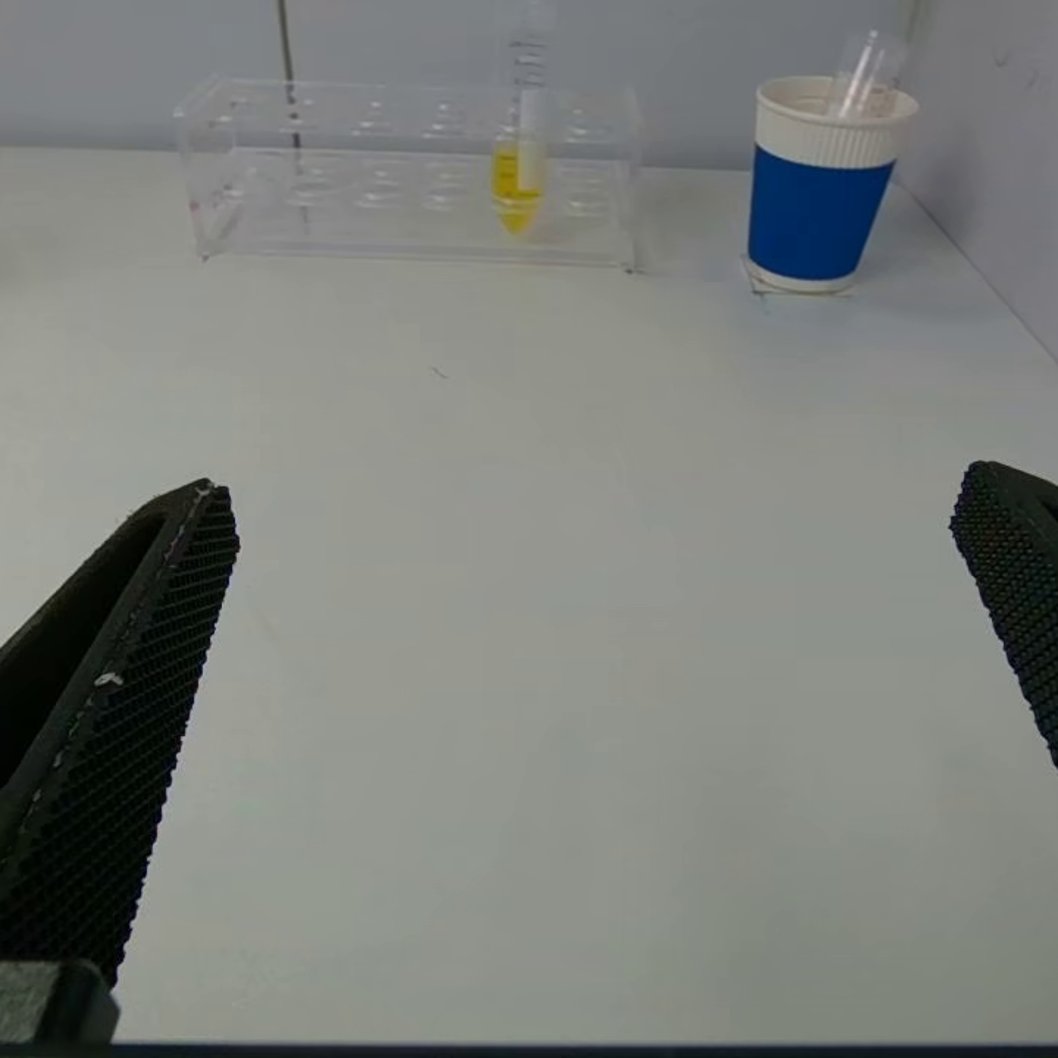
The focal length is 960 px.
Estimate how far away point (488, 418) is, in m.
0.400
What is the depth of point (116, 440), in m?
0.377
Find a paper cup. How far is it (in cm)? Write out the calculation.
Location: (825, 156)
Opposite edges: (825, 292), (837, 117)
Apparent size = sqrt((837 - 825)**2 + (292 - 117)**2) = 175 px
True size ~ 8.8 cm
Distance = focal length * true size / apparent size = 960 * 8.8 / 175 = 48.3 cm
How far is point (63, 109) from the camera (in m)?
0.646
